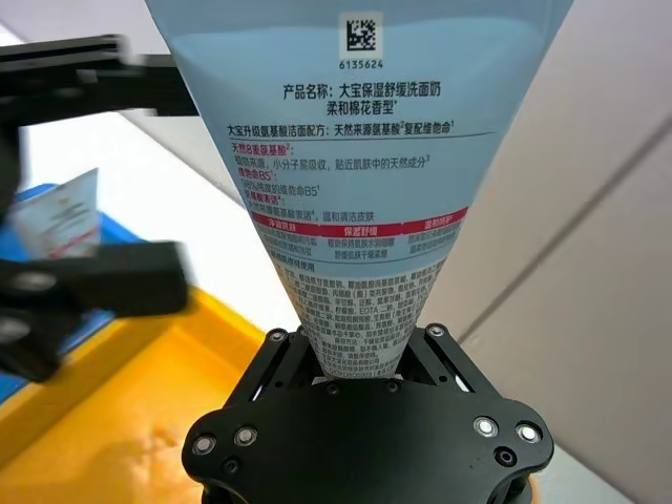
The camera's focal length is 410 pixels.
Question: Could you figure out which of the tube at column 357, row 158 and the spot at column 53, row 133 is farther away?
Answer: the spot at column 53, row 133

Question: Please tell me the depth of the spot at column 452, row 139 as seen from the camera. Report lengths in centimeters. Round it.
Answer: 7 cm

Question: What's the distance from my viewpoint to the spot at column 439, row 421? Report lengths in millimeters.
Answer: 109 mm

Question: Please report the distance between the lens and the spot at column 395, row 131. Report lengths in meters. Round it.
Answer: 0.07 m

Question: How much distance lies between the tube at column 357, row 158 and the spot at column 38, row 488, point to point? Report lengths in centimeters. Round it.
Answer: 40 cm

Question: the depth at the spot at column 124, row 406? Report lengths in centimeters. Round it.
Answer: 37 cm

